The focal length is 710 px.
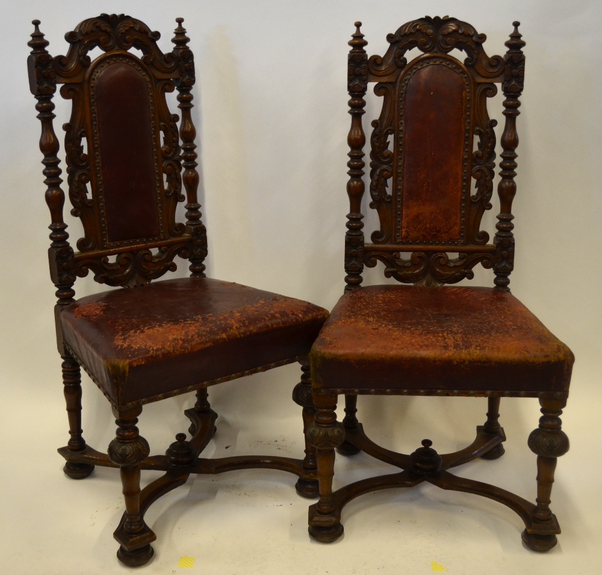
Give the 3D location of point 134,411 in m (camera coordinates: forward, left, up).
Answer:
(1.79, 0.42, -0.31)

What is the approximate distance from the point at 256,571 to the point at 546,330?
1004 mm

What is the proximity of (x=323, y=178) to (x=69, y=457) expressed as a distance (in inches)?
51.3

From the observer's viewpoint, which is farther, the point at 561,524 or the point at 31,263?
the point at 31,263

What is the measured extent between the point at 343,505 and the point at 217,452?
0.62m

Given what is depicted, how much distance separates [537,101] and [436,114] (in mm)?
455

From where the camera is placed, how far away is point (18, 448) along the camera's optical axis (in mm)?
2545

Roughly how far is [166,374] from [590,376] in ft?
5.57

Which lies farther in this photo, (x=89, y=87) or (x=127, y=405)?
(x=89, y=87)

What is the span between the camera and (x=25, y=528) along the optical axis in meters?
2.10

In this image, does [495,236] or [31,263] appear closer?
[495,236]

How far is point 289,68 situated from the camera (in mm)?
2500

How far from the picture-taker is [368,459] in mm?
2473

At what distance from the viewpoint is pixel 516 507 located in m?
2.05

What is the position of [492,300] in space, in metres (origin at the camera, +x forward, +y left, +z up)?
(2.13, -0.57, -0.04)

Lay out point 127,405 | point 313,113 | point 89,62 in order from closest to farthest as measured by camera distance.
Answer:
point 127,405, point 89,62, point 313,113

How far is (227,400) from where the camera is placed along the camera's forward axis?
111 inches

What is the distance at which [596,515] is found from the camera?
2111mm

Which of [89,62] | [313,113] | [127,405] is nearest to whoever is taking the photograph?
[127,405]

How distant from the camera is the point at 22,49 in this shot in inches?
99.7

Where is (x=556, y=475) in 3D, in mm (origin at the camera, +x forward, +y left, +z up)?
(2342, -842, -620)

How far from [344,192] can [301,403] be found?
84 centimetres

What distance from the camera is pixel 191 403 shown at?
9.25 feet
